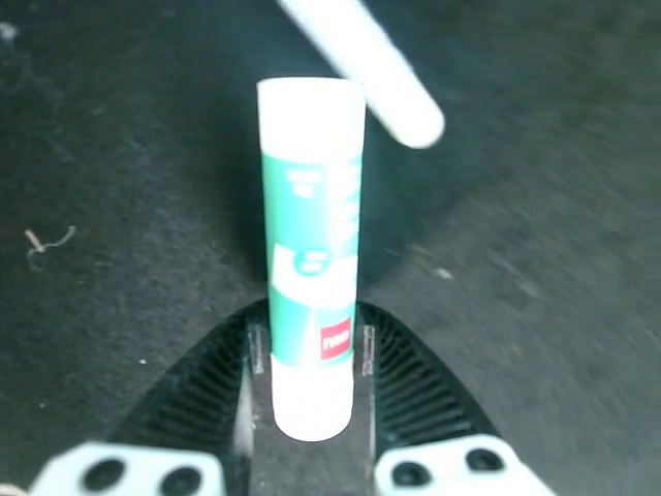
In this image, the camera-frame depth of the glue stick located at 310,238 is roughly 10.5 cm.
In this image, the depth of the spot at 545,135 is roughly 12.7 cm.
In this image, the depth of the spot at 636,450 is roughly 17.6 cm.
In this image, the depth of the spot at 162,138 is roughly 12.0 cm.
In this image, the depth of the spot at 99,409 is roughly 15.0 cm.
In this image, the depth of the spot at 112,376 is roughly 14.6 cm.
